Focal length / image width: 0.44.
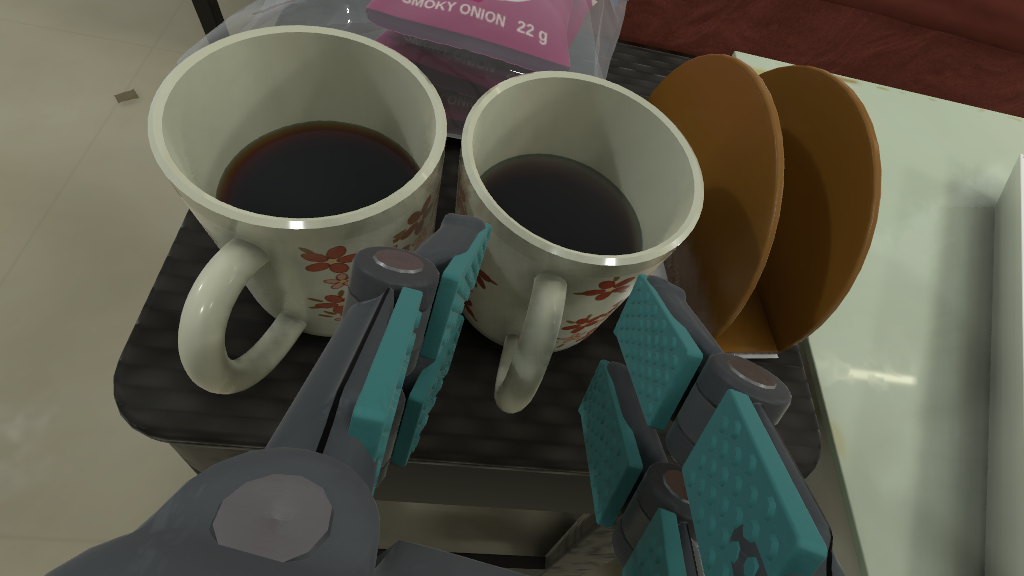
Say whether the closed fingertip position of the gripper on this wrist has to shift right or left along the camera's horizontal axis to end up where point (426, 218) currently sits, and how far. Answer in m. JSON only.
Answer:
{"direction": "left", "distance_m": 0.038}

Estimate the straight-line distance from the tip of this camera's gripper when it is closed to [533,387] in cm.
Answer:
2.4

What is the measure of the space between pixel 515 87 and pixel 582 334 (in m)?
0.106

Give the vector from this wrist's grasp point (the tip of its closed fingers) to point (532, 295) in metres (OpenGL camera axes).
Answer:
(0.000, 0.015, -0.022)

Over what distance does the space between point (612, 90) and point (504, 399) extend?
0.413ft

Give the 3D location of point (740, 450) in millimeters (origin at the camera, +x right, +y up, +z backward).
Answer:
(35, -25, -72)

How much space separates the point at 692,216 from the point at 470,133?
80mm

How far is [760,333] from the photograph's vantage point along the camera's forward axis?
0.253 metres

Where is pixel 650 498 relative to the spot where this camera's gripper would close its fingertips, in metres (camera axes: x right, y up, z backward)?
(0.022, -0.027, 0.029)

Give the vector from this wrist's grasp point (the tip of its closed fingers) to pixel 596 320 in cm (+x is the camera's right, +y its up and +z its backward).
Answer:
(2.8, 0.3, -6.9)

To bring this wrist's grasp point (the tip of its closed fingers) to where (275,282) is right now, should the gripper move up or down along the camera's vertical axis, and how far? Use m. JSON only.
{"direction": "up", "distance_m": 0.019}

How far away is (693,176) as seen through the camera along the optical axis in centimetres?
17.1

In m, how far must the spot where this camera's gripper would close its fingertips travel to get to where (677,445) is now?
0.045

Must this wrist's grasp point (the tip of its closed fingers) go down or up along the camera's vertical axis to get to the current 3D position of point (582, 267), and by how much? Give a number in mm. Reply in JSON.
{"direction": "up", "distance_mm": 23}

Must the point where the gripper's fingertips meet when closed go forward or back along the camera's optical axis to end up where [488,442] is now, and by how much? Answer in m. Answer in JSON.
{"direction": "forward", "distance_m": 0.078}

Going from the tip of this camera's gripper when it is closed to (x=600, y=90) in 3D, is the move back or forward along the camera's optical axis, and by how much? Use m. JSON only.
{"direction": "forward", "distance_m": 0.060}

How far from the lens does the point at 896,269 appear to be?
387 millimetres

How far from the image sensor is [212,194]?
0.172 m

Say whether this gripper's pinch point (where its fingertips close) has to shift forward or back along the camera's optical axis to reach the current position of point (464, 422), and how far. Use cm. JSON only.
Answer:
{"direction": "forward", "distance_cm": 8.0}

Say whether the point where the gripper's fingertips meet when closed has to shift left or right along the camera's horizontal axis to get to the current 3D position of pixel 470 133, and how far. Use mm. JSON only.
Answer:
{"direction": "left", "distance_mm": 21}
